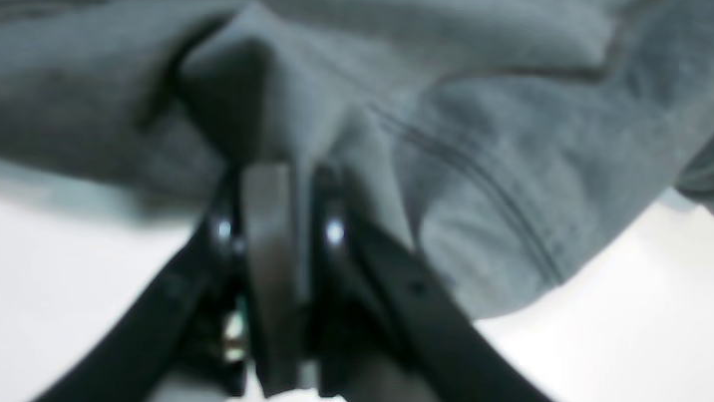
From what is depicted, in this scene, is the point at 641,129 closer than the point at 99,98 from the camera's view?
No

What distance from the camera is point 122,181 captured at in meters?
0.129

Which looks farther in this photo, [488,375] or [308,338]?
[308,338]

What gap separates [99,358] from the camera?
64 mm

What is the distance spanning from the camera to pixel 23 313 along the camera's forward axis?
0.437 ft

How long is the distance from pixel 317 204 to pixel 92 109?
60 mm

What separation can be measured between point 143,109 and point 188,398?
0.238 ft

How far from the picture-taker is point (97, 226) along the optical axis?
138 mm

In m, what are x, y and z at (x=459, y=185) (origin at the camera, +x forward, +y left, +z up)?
(0.149, -0.026, 0.004)

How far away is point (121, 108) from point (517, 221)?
10.4 centimetres

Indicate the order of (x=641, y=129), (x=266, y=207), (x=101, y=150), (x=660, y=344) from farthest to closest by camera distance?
1. (x=660, y=344)
2. (x=641, y=129)
3. (x=101, y=150)
4. (x=266, y=207)

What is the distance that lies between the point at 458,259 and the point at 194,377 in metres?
0.089

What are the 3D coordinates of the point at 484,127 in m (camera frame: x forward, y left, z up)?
(0.154, -0.033, 0.019)

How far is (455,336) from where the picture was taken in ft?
0.238

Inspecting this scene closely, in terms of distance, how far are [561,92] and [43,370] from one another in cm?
16.4

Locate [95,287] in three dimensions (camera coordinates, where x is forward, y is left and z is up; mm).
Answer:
(140, 71, -23)

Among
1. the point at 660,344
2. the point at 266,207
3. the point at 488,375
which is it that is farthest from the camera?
the point at 660,344

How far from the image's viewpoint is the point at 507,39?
0.160 metres

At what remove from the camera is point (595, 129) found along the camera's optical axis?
163 millimetres

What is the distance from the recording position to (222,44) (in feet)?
0.399

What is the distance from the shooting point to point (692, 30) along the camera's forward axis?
0.585ft

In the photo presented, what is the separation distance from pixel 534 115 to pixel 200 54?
0.301 feet

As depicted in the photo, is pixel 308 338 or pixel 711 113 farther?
pixel 711 113
